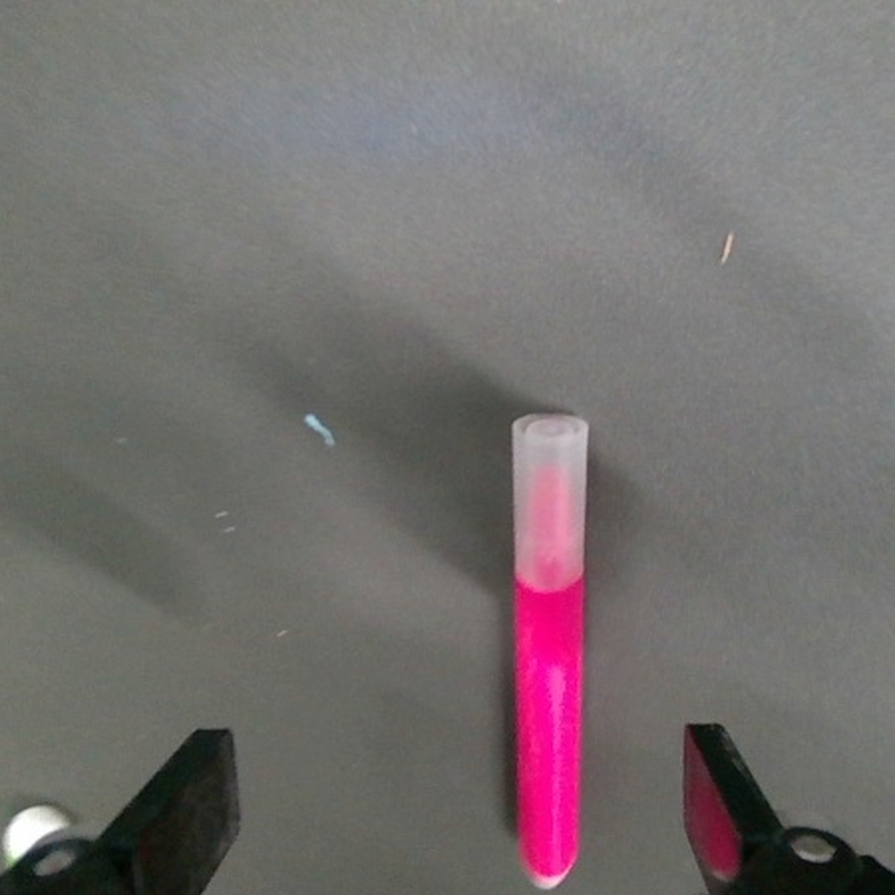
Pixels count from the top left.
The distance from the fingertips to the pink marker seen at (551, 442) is 7.4 centimetres.
